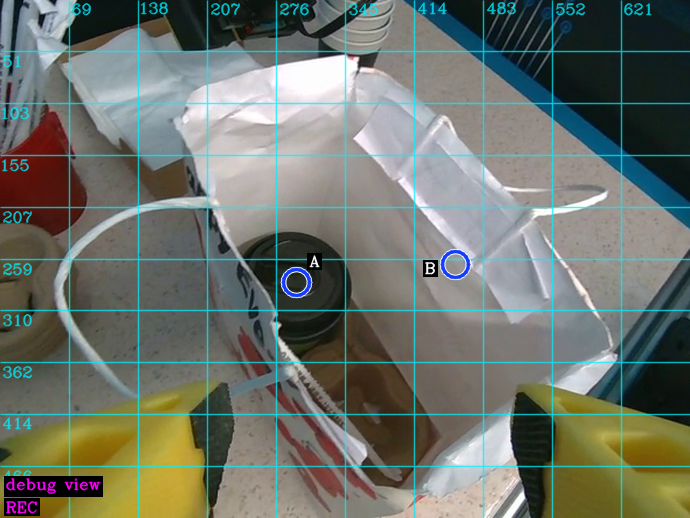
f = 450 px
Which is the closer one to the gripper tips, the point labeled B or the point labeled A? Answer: The point labeled B.
